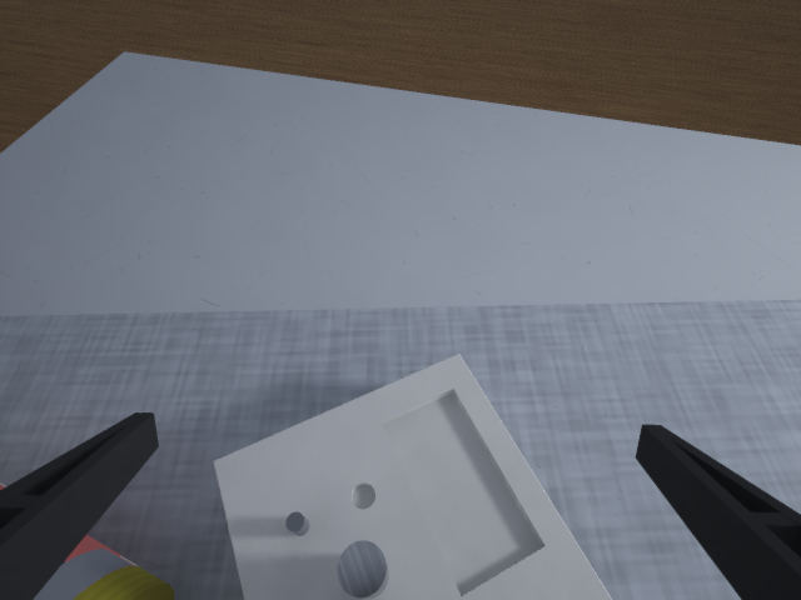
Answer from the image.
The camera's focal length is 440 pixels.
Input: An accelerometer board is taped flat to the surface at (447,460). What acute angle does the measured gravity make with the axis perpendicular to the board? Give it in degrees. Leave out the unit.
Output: 0
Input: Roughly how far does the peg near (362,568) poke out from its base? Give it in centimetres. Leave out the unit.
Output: 4
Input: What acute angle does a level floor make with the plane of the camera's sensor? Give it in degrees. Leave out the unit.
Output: 35
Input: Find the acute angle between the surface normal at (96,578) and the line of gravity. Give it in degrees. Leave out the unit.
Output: 56
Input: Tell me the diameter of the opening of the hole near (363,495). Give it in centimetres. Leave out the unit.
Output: 1
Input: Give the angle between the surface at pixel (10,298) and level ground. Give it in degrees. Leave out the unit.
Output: 0
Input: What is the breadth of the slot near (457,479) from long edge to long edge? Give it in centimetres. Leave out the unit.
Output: 4
